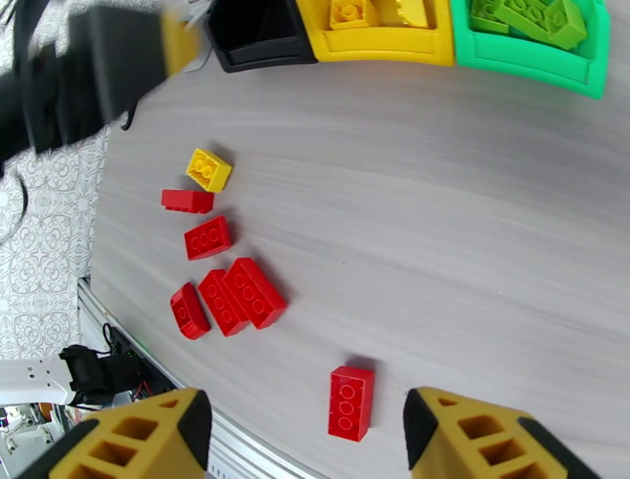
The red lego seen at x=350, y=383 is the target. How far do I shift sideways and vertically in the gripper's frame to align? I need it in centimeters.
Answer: It's 2.8 cm right and 13.2 cm down.
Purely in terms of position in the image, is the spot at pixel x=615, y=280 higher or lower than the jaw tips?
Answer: In the image, the spot at pixel x=615, y=280 appears higher than the jaw tips.
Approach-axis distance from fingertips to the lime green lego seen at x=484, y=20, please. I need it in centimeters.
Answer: Around 18.2 cm forward.
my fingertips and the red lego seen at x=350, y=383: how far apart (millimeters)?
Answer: The gap is 176 mm.
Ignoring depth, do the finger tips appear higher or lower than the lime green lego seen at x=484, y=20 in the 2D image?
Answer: In the 2D image, the finger tips appear lower than the lime green lego seen at x=484, y=20.
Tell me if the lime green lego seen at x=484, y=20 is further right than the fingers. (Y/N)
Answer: Y
